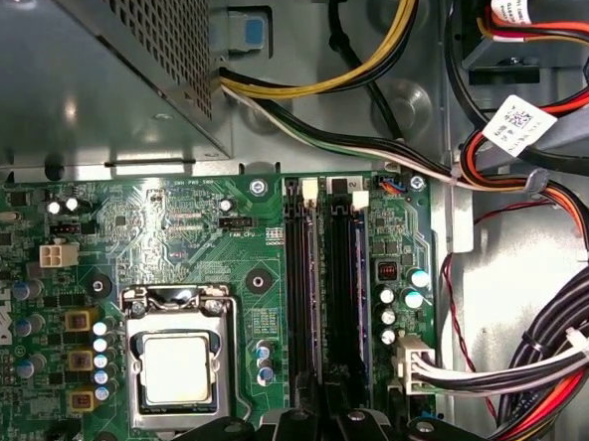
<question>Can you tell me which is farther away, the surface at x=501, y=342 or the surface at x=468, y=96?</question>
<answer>surface at x=501, y=342</answer>
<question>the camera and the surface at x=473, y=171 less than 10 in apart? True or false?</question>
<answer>true</answer>
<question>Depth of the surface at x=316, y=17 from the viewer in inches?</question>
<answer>7.7</answer>
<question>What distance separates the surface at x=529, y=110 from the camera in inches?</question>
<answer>4.0</answer>
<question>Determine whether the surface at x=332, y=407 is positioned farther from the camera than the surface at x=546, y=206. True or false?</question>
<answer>false</answer>
